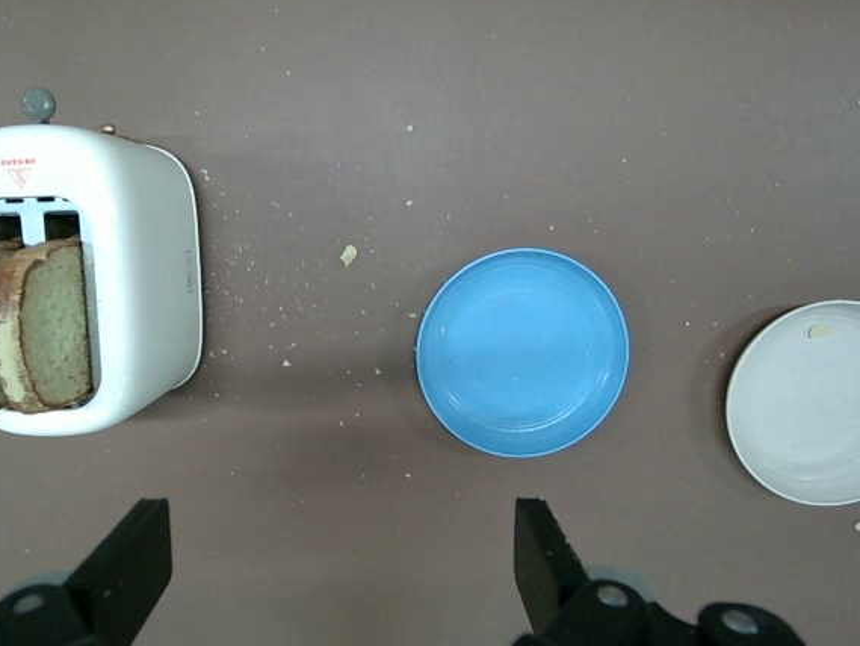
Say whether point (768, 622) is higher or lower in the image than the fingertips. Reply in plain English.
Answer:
Point (768, 622) is lower in the image.
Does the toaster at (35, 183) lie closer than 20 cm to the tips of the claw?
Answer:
nope
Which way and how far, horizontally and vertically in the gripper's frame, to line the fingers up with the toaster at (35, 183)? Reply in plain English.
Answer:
The gripper should go 22.7 cm left and 11.4 cm up.
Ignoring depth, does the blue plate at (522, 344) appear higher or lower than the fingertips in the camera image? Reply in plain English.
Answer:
The blue plate at (522, 344) is higher in the camera image.
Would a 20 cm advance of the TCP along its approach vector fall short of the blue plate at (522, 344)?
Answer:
yep
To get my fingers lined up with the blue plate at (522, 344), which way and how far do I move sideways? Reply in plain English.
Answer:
14.5 cm right, approximately.
